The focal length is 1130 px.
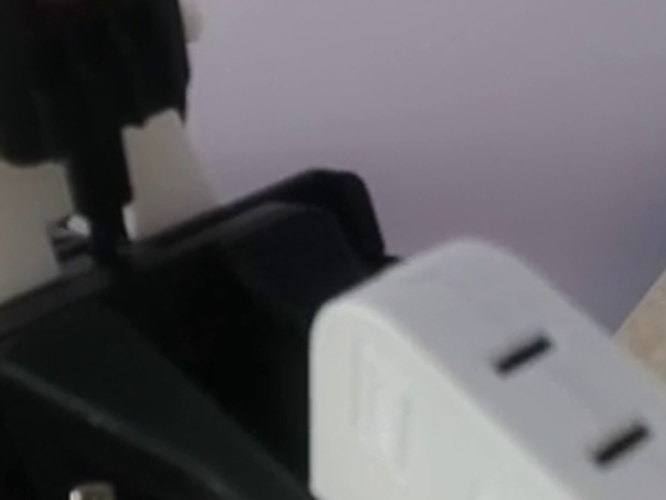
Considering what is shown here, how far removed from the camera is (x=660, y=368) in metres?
0.638

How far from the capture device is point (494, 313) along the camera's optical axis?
10.4 cm

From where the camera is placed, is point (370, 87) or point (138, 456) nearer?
point (138, 456)

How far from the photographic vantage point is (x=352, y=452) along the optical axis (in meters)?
0.121

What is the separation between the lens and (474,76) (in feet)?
2.337

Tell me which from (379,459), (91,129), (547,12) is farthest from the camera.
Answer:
(547,12)

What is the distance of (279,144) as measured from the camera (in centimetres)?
72.0

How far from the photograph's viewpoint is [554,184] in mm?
737

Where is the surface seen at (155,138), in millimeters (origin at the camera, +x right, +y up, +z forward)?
(-32, 20, 203)

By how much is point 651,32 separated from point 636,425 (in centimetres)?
66.1

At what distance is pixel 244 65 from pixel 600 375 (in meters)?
0.623

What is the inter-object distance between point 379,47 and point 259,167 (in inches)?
4.24

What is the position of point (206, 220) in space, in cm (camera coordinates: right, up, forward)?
(-2.3, 0.5, 20.6)

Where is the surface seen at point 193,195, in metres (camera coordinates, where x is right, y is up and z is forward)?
(-0.026, 0.010, 0.211)

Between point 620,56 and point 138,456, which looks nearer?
point 138,456

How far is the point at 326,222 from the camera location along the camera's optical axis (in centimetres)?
19.1

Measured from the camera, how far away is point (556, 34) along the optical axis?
707mm

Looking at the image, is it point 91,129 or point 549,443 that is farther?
point 91,129

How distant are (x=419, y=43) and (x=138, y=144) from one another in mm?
523

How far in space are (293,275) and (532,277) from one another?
3.00 inches

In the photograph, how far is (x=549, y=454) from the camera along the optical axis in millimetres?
91

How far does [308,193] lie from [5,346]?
7.1cm

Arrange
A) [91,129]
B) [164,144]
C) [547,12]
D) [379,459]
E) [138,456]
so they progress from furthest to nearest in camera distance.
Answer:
[547,12]
[164,144]
[91,129]
[138,456]
[379,459]
